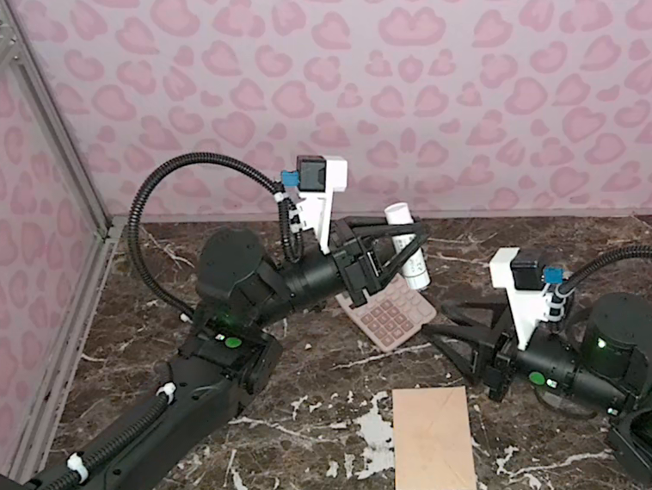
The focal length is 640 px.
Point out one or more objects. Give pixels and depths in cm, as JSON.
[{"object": "peach envelope", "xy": [434, 450], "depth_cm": 92.9}]
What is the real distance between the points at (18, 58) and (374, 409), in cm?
75.7
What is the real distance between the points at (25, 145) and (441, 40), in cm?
68.1
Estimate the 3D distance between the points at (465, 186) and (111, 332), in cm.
68.1
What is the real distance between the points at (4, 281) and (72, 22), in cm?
40.4
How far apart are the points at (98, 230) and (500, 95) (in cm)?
80.4
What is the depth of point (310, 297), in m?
0.640
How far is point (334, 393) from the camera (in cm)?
99.0
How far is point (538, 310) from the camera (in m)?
0.599
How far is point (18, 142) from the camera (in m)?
1.019
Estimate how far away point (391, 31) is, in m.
0.990
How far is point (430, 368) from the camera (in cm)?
102.3
